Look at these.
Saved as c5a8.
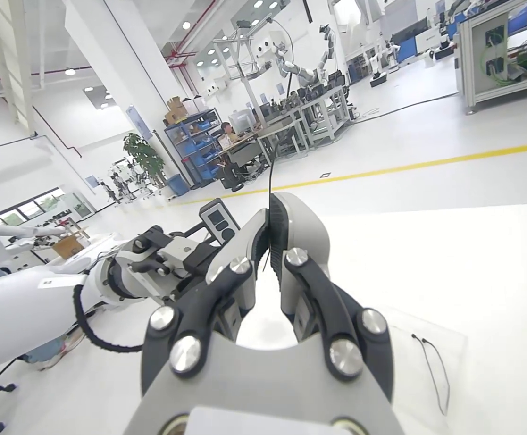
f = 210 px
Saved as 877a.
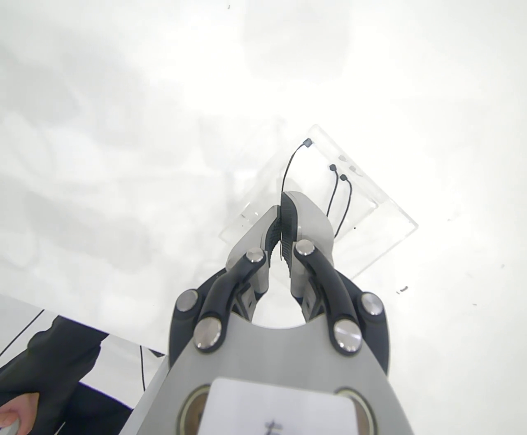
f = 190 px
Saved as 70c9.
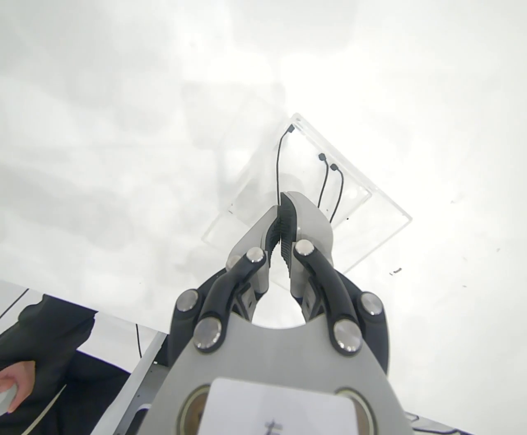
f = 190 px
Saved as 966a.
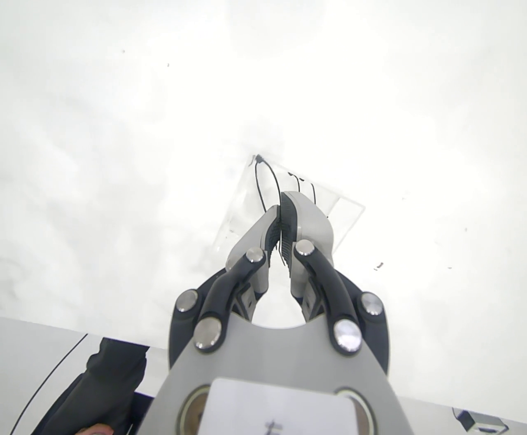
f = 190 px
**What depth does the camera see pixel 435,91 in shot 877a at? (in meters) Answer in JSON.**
{"value_m": 0.13}

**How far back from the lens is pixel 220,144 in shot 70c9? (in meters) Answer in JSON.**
{"value_m": 0.13}

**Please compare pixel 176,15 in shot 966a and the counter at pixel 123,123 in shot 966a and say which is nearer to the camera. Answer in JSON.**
{"value": "pixel 176,15 in shot 966a"}

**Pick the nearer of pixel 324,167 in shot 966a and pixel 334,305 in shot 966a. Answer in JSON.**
{"value": "pixel 334,305 in shot 966a"}

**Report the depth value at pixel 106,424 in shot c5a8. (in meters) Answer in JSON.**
{"value_m": 1.21}

